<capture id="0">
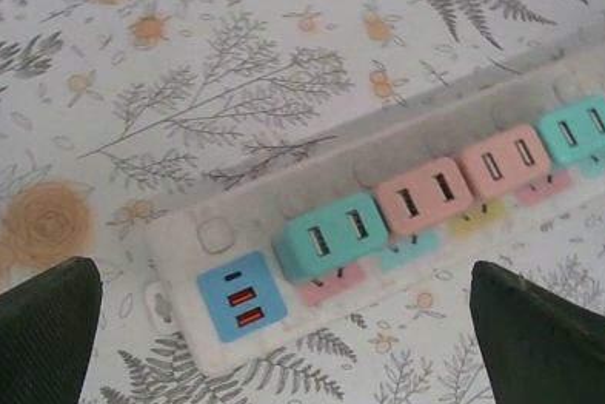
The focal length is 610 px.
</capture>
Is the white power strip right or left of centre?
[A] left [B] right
A
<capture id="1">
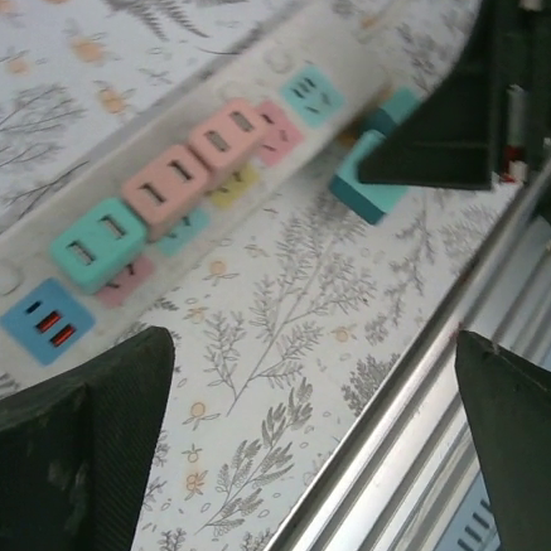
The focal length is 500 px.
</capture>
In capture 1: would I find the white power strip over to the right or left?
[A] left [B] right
A
